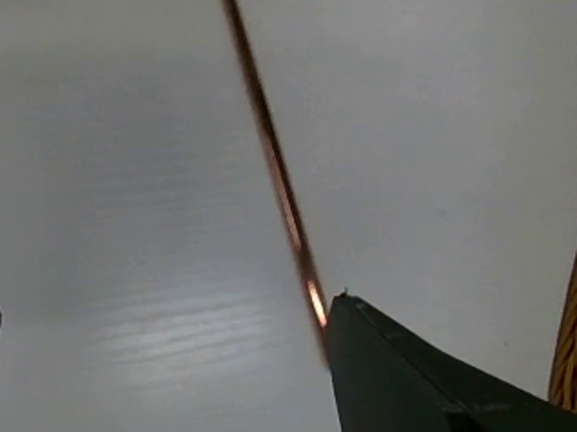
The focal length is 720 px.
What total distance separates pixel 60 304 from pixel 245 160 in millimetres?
85

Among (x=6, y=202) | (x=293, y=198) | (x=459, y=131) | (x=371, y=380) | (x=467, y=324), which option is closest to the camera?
(x=371, y=380)

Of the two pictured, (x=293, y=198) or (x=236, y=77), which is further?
(x=293, y=198)

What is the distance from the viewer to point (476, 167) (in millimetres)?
323

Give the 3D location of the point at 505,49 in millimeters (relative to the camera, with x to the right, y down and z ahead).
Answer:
(89, -69, 313)

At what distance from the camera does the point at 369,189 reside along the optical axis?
11.70 inches

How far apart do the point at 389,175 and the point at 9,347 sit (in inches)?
6.43

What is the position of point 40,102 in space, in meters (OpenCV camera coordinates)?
(-0.080, -0.037, 0.222)

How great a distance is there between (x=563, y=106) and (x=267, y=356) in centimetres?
17.4

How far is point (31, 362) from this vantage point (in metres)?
0.24

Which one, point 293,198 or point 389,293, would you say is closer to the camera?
point 293,198

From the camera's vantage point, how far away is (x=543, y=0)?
0.32m

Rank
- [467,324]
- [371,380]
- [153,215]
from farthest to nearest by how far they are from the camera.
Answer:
1. [467,324]
2. [153,215]
3. [371,380]

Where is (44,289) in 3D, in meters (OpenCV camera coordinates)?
(-0.085, 0.026, 0.239)

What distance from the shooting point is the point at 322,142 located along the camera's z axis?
0.28 metres

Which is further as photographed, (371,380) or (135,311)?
(135,311)

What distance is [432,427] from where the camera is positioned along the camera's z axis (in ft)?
0.30

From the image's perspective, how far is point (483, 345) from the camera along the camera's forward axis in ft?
1.17

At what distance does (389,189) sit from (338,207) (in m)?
0.03

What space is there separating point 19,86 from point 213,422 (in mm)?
155

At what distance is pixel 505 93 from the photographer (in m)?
0.32

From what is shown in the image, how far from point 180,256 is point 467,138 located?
135 mm

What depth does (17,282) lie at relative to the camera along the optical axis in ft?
0.77
